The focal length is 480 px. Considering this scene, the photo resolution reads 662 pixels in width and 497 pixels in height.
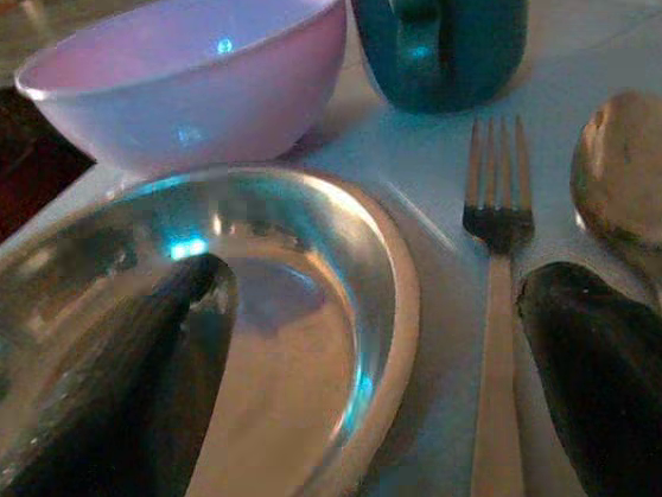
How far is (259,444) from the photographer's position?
4.68 inches

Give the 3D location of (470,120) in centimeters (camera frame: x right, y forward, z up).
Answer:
(6.2, 21.3, 5.7)

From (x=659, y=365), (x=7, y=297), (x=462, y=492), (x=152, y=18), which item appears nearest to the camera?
(x=659, y=365)

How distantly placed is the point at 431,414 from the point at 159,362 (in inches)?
2.77

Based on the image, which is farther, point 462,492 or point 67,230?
point 67,230

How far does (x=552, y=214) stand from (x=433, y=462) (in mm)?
92

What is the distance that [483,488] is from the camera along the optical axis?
0.10 metres

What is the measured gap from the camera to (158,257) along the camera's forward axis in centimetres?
17.7

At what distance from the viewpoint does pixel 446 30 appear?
0.18m

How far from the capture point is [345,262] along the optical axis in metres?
0.15

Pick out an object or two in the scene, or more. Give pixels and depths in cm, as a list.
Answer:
- fork [496, 330]: 12.4 cm

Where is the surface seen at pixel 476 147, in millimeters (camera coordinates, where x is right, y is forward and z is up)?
(58, 192, 40)

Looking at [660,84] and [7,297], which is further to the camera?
[660,84]

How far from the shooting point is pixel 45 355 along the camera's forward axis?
0.16 m

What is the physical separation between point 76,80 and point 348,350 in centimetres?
19.2

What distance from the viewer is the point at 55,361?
0.16 m

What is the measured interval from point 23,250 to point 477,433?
0.15 m

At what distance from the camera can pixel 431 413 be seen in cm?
11.3
